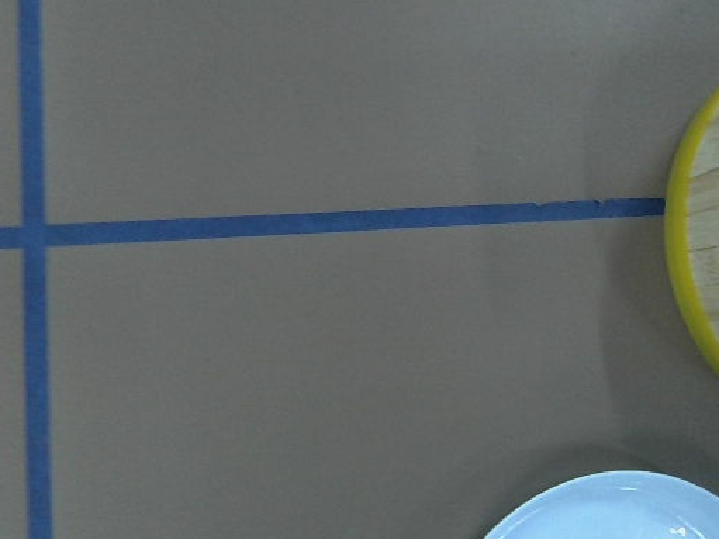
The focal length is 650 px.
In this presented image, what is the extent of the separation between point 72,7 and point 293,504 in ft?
0.800

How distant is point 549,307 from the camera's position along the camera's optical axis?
1.015ft

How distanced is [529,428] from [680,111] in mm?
175

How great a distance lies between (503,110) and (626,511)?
0.198 meters

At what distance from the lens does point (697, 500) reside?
29.3cm

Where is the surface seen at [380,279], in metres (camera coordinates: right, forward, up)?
(0.010, 0.307, -0.005)

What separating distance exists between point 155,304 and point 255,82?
4.38 inches

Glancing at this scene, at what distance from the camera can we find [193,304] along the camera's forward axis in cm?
29.8

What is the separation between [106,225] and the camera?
29.5 cm

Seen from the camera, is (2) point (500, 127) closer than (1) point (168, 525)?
No

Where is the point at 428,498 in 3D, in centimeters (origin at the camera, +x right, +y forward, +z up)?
(3.2, 30.0, -10.7)

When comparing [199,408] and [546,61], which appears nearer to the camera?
[199,408]

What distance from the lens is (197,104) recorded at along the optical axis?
304mm

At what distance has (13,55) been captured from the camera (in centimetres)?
29.8

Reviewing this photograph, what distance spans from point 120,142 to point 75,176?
24 mm

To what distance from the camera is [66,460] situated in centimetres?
28.9

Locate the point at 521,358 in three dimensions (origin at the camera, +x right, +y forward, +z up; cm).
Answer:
(7.7, 30.7, -4.2)

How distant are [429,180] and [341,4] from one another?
93mm

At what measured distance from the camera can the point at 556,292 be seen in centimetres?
31.0

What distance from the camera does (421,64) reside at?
315 millimetres
